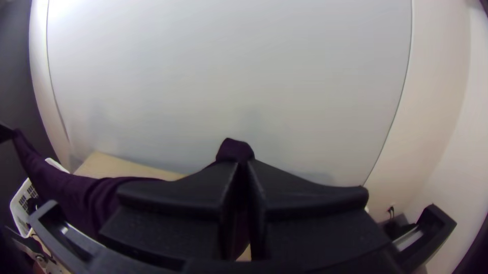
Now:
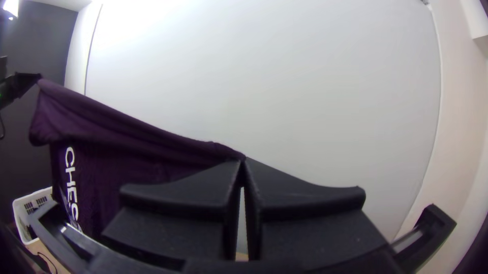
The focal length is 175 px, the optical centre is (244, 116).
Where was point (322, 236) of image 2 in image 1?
on the gripper
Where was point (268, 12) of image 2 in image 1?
out of view
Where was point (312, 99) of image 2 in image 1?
out of view
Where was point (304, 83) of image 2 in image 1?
out of view
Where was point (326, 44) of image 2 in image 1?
out of view
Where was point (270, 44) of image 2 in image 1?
out of view
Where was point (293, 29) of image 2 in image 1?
out of view
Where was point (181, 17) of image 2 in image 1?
out of view
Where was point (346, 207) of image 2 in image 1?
on the gripper
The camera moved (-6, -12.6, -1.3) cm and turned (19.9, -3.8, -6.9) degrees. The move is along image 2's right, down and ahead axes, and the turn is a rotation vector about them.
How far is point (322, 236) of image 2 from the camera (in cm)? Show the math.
Same point in image 1: it moves with the camera, so can't triangulate
Estimated depth ≈ 3.2 cm
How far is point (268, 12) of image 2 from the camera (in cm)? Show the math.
Same point in image 1: out of view, so can't triangulate
Estimated depth ≈ 38.3 cm
